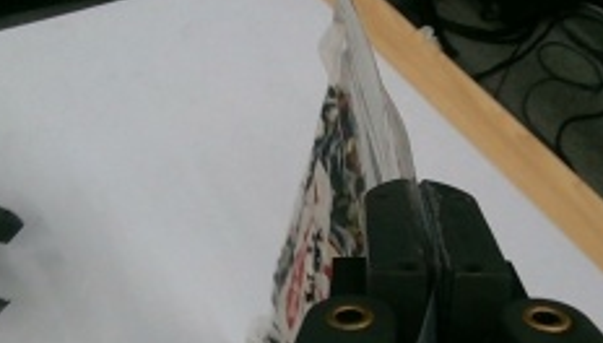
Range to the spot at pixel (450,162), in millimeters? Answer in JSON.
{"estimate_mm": 491}

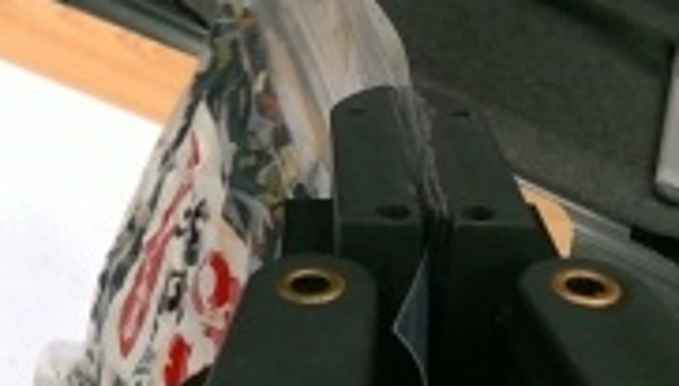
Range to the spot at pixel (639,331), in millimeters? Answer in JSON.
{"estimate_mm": 68}

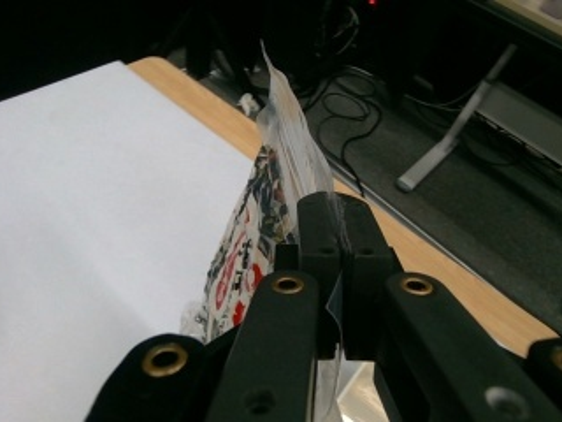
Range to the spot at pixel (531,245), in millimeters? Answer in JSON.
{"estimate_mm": 1469}

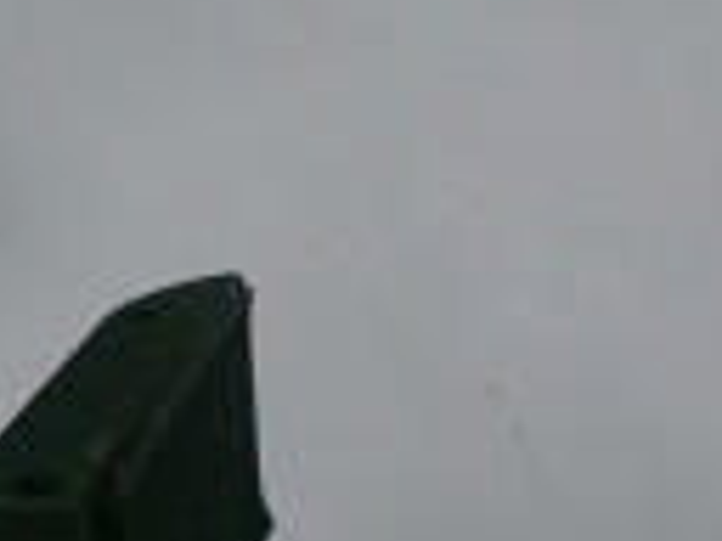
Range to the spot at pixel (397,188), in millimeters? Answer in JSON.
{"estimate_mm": 333}

